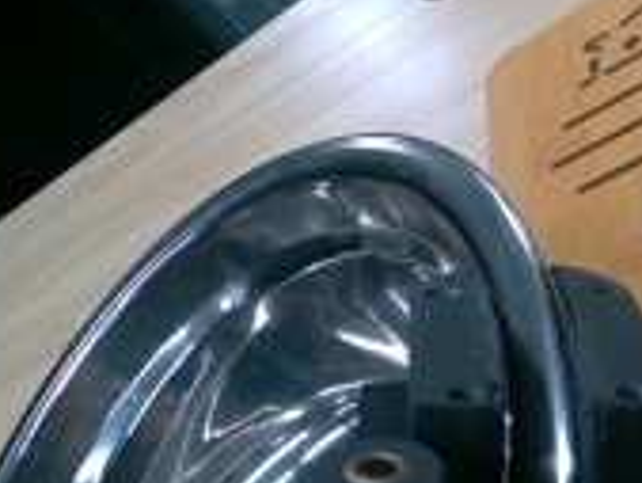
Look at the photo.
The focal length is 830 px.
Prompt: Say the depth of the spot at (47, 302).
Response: 0.503 metres

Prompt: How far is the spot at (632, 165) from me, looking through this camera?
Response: 0.219 metres

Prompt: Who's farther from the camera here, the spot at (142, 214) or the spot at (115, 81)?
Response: the spot at (115, 81)

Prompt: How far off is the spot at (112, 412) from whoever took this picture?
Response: 0.186 metres

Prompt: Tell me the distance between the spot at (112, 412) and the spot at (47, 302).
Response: 0.336 metres

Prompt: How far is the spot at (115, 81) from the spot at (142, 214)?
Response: 1.086 metres

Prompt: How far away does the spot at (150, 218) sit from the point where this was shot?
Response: 0.465 metres

